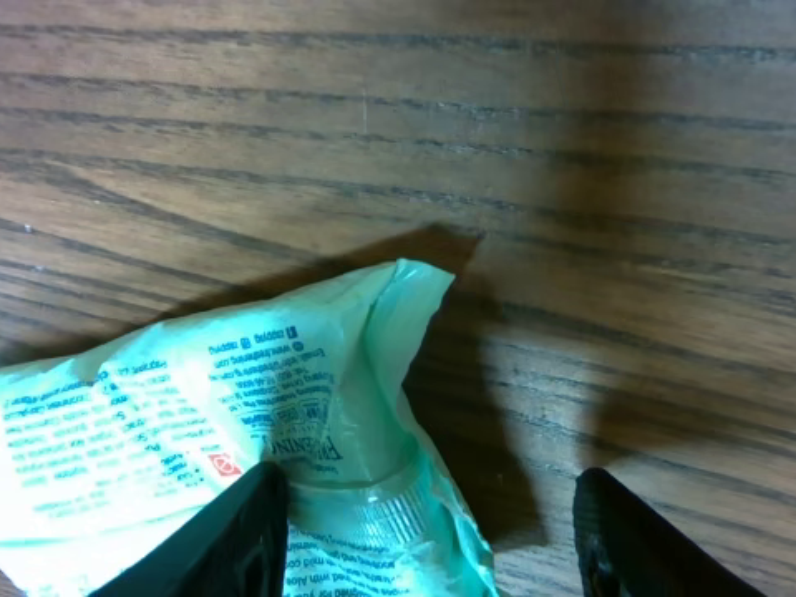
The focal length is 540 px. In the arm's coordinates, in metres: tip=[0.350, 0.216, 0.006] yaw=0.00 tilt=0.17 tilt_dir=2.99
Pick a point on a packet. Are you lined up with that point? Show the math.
Packet: at (82, 446)
Spot straight below the gripper: (444, 490)
Gap right in the image: about -0.073 m
Gap up in the image: about 0.000 m
Image right, in the arm's axes = (cos(yaw), sin(yaw)) = (cos(0.00), sin(0.00)) = (1.000, 0.000)
Image up, in the arm's axes = (-sin(yaw), cos(yaw)) = (0.000, 1.000)
Move = gap right * image right + gap up * image up = -0.073 * (1.000, 0.000) + 0.000 * (0.000, 1.000) = (-0.073, 0.000) m
New position = tip + move = (0.350, 0.216) + (-0.073, 0.000) = (0.277, 0.216) m
Length of the move = sqrt((-0.073)^2 + 0.000^2) = 0.073 m
Lined up (within 0.02 m)? 0.073 >= 0.02, so no
